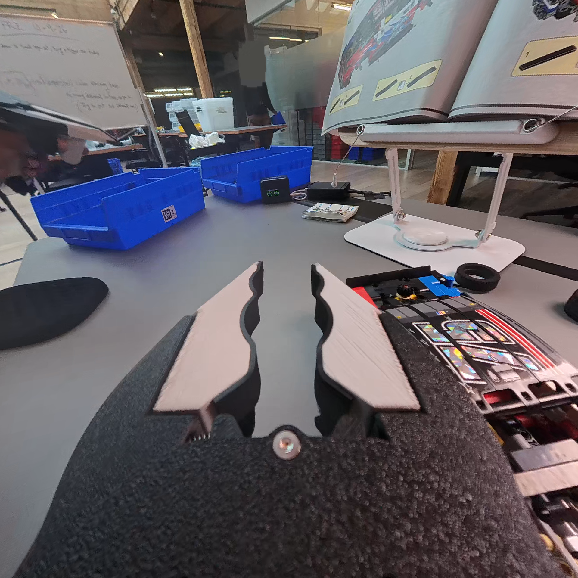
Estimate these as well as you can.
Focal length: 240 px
How far does the spot at pixel 95,411 sit from the spot at pixel 473,271? In cm, please. A rough figure will do. Write numbers in words.
=> forty-three centimetres
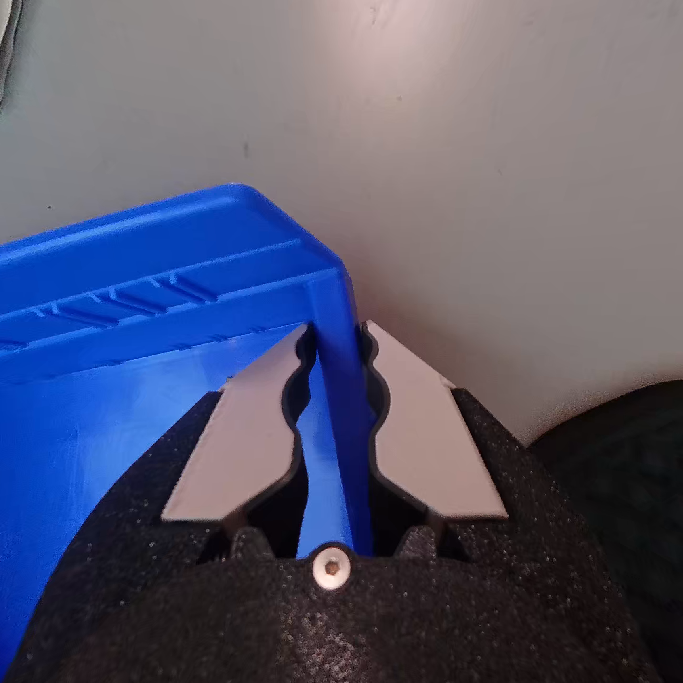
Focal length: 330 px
How far does the spot at pixel 434,445 sit from the spot at pixel 536,404? In cm, please. A rough figure will do. Write numbers in words.
=> eleven centimetres
